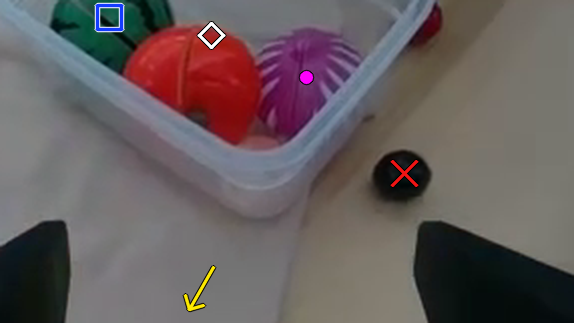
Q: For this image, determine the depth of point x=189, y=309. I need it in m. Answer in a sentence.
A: From where the picture was taken, point x=189, y=309 is about 0.279 metres away.
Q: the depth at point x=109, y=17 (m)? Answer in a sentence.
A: Point x=109, y=17 sits 0.287 metres from the camera.
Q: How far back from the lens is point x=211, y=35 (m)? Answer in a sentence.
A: The distance between the camera and point x=211, y=35 comes out to 0.274 metres.
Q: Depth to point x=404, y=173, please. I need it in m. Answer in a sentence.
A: The depth at point x=404, y=173 is 0.303 metres.
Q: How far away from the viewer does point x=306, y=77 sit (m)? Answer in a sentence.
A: In this image, the depth of point x=306, y=77 is roughly 0.288 metres.
